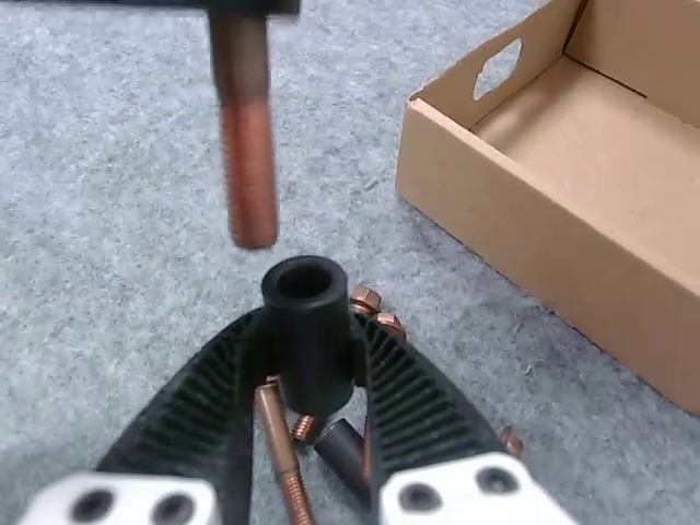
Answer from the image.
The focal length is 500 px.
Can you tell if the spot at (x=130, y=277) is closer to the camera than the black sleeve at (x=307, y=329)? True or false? false
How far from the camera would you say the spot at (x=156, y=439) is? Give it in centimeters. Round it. approximately 9 cm
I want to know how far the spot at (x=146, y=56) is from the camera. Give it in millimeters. approximately 341 mm
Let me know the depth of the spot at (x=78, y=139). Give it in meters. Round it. approximately 0.30 m
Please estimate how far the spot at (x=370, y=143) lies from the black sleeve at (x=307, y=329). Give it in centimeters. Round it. approximately 21 cm
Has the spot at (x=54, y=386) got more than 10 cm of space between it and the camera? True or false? true
